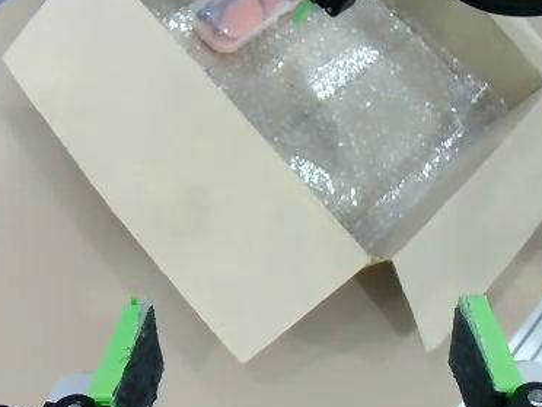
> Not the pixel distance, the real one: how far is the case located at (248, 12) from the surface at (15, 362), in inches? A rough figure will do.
It comes to 15 inches.
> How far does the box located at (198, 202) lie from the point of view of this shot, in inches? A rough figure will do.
Roughly 15 inches.
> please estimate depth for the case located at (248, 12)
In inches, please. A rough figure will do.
19 inches, roughly.
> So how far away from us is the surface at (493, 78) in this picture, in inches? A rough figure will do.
About 20 inches.
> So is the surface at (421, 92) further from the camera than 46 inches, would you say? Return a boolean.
False
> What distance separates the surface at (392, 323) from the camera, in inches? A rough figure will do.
18 inches, roughly.
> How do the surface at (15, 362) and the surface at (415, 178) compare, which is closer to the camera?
It looks like the surface at (15, 362) is nearer.
